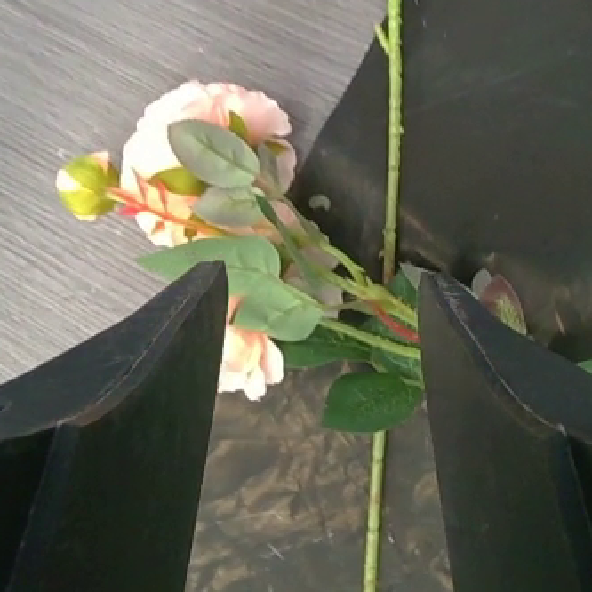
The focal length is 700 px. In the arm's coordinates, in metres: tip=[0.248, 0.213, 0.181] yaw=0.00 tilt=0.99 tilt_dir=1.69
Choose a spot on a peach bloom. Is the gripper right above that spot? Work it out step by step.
Peach bloom: at (251, 356)
Going straight down, the gripper lands at: (377, 279)
Gap right in the picture ≈ -0.048 m
Gap up in the picture ≈ -0.030 m
Picture right, in the arm's axes = (cos(yaw), sin(yaw)) = (cos(0.00), sin(0.00)) = (1.000, 0.000)
Picture up, in the arm's axes = (-sin(yaw), cos(yaw)) = (0.000, 1.000)
Move = gap right * picture right + gap up * picture up = -0.048 * (1.000, 0.000) + (-0.030) * (0.000, 1.000) = (-0.048, -0.030) m
Goal = tip + move = (0.248, 0.213) + (-0.048, -0.030) = (0.200, 0.183) m
Length of the move = sqrt((-0.048)^2 + (-0.030)^2) = 0.057 m
Lined up (within 0.02 m)? 0.057 >= 0.02, so no
